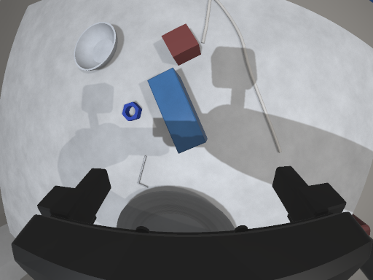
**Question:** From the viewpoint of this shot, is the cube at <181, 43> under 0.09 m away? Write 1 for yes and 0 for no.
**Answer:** 0

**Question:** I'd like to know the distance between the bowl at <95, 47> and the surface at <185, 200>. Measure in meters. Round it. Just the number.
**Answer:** 0.30

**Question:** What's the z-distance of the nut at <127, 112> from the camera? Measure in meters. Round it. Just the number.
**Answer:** 0.27

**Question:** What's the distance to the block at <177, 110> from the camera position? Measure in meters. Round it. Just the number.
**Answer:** 0.21

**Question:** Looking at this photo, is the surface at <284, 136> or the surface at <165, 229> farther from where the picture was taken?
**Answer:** surface at <165, 229>

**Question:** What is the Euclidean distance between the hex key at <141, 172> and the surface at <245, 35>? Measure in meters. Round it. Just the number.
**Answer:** 0.27

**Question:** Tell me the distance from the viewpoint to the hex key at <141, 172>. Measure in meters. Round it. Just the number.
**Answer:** 0.27

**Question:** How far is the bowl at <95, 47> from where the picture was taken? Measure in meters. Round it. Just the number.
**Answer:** 0.27

